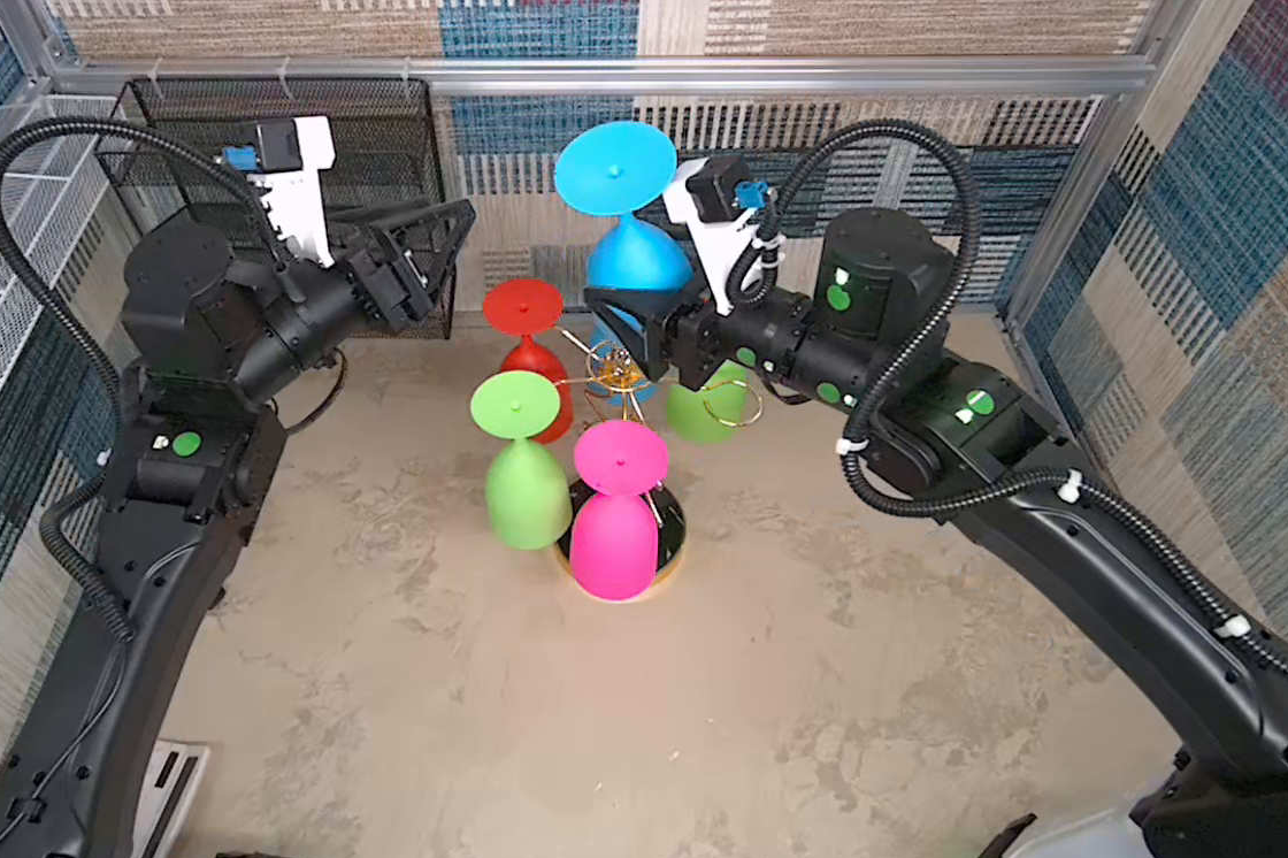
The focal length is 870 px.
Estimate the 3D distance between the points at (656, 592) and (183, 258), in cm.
65.0
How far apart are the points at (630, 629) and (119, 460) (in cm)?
59.5
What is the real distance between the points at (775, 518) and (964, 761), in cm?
31.2
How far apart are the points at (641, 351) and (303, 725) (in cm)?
55.4
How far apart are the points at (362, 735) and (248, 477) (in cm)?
47.5
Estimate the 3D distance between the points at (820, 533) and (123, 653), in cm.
77.3
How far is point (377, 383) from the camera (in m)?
1.156
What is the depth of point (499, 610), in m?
0.947
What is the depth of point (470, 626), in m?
0.941
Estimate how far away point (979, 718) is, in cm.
87.6
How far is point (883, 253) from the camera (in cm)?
46.6
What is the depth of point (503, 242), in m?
1.166
